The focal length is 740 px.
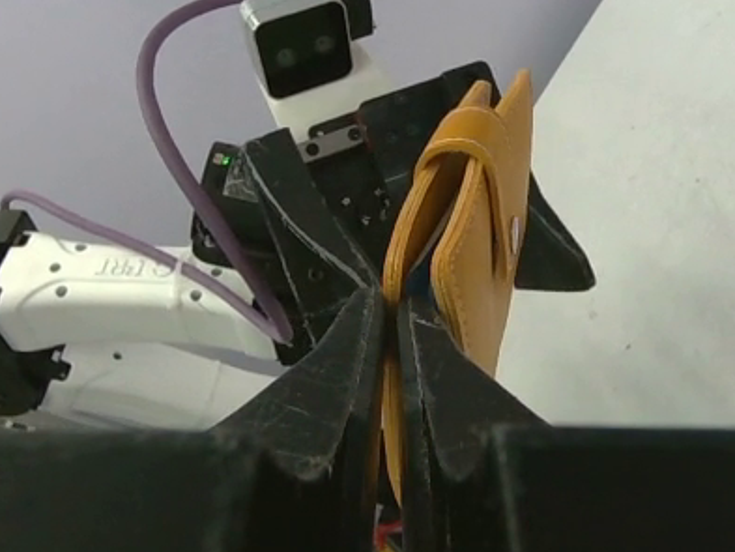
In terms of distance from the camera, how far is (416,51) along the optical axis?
803mm

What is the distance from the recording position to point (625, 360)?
529 millimetres

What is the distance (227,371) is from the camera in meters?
0.584

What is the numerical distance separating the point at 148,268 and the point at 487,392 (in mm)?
402

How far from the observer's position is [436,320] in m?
0.123

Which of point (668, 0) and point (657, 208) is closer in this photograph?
point (657, 208)

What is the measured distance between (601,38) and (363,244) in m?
0.537

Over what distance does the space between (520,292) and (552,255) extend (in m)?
0.433

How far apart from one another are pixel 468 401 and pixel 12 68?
0.781 m

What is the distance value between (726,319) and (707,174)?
0.120 metres

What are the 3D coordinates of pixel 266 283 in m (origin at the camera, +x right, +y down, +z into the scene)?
(-0.054, 0.004, 0.401)

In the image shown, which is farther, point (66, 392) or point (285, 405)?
point (66, 392)

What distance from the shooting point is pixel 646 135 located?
60.4 centimetres

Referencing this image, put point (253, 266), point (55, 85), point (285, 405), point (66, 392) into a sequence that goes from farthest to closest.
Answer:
point (55, 85) > point (66, 392) > point (253, 266) > point (285, 405)

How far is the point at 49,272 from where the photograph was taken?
1.533 ft

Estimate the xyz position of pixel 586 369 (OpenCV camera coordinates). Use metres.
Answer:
(0.168, 0.071, 0.563)

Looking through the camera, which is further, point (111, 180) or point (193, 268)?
point (111, 180)

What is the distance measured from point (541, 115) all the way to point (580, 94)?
6.0 centimetres

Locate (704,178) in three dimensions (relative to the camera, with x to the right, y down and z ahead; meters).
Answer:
(0.248, -0.071, 0.526)

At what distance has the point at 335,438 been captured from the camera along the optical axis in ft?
0.249

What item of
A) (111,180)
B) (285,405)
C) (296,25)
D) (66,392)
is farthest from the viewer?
(111,180)

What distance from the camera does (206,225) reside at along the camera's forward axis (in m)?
0.375

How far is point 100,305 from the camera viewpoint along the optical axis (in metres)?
0.458
